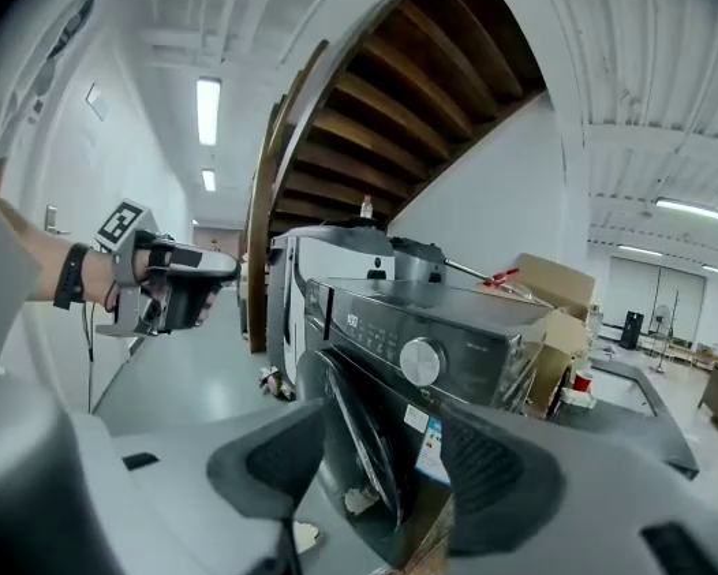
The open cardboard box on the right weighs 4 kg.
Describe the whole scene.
A dark front-loading washing machine with its round door open stands in a white-walled indoor space, beneath a curved staircase. On the left, an arm wearing a black wristband holds a device with a black-and-white marker on it. An open cardboard box and a red cup are on the right, with a larger lit room behind them.
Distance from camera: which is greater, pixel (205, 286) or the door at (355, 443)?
the door at (355, 443)
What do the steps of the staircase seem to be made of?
Wood
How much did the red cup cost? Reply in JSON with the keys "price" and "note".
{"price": null, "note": "The photo can't show what the cup cost."}
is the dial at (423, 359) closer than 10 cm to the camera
no
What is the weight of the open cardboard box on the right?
The open cardboard box weighs 4 kg.
